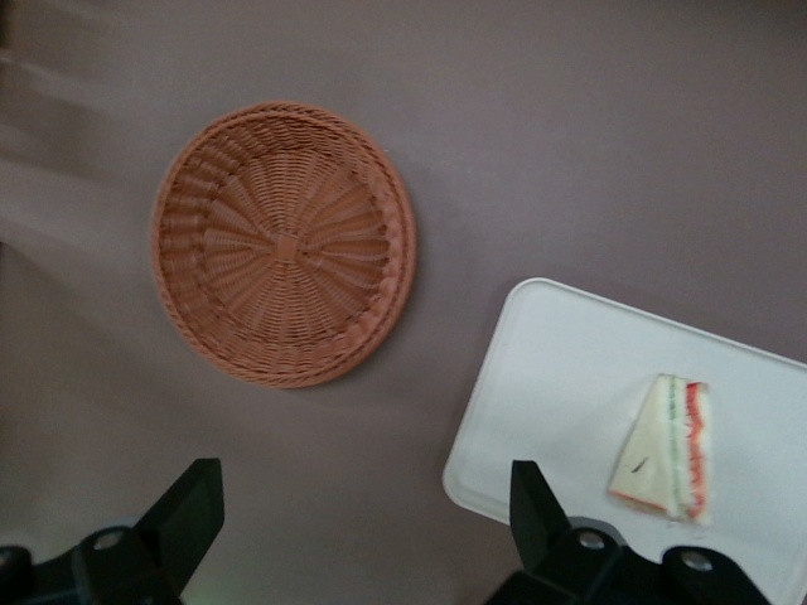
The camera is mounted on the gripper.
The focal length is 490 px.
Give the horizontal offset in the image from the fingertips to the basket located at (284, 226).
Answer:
left: 0.121 meters
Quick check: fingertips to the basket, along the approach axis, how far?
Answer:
0.394 meters
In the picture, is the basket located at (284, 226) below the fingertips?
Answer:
no
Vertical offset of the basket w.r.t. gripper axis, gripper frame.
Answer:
up: 0.080 meters
